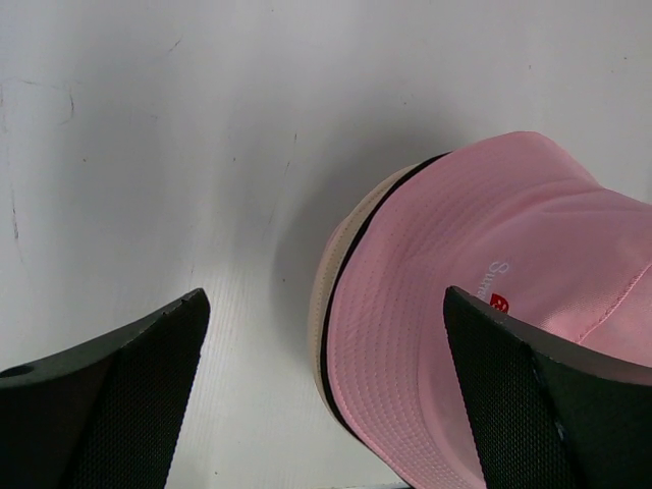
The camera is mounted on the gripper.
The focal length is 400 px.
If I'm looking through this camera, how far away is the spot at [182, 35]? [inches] 11.8 in.
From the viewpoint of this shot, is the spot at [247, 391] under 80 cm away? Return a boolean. True
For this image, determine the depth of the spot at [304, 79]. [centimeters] 33.8 cm.
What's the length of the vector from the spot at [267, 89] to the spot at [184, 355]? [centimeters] 25.8 cm.
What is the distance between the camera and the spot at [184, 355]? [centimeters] 12.5 cm.
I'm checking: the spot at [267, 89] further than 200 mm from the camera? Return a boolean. True
